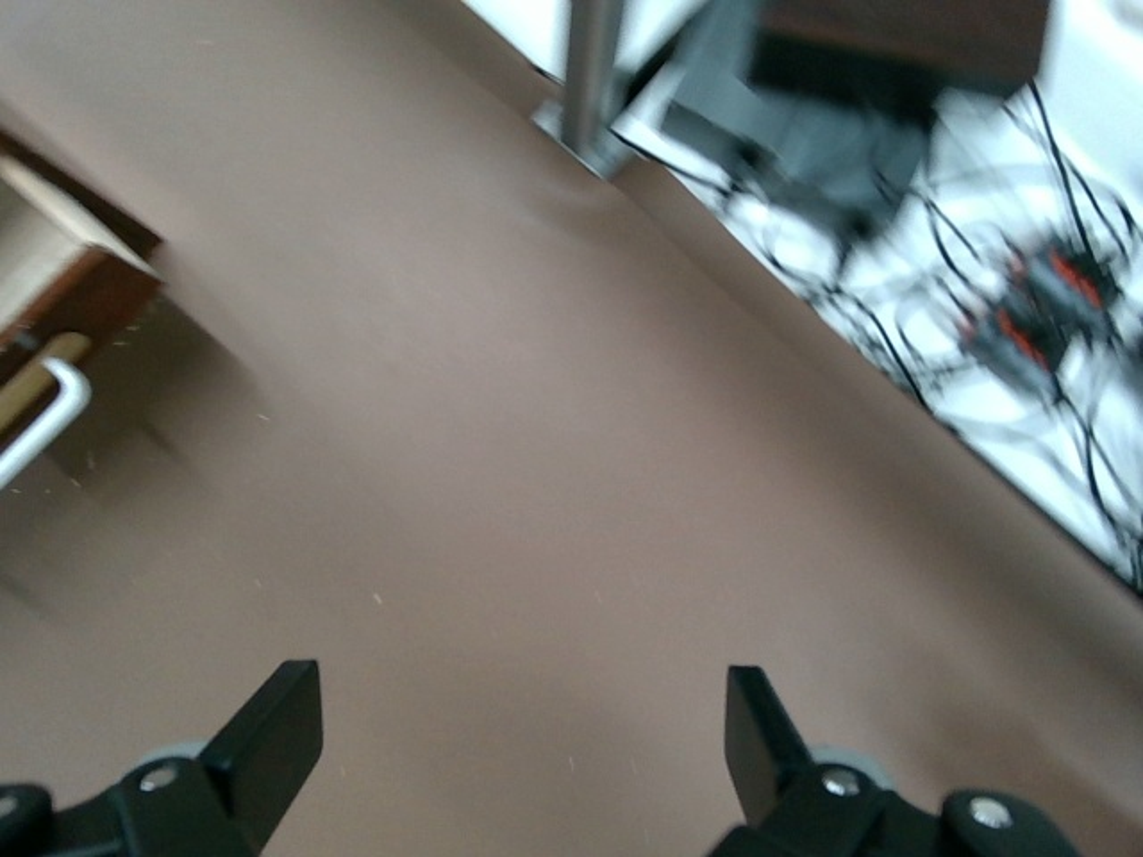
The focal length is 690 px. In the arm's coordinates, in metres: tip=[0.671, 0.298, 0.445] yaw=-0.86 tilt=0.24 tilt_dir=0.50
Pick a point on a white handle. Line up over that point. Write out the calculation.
White handle: at (74, 397)
Where the gripper would land: (534, 562)
Gap right in the picture ≈ -0.302 m
Gap up in the picture ≈ 0.123 m
Picture right, in the arm's axes = (cos(yaw), sin(yaw)) = (cos(-0.86), sin(-0.86)) = (0.652, -0.758)
Picture up, in the arm's axes = (-sin(yaw), cos(yaw)) = (0.758, 0.652)
Move = gap right * picture right + gap up * picture up = -0.302 * (0.652, -0.758) + 0.123 * (0.758, 0.652) = (-0.104, 0.309) m
Target = tip + move = (0.671, 0.298) + (-0.104, 0.309) = (0.567, 0.607) m
Distance to move = sqrt((-0.104)^2 + 0.309^2) = 0.326 m
Already lined up (within 0.02 m)? 0.326 >= 0.02, so no
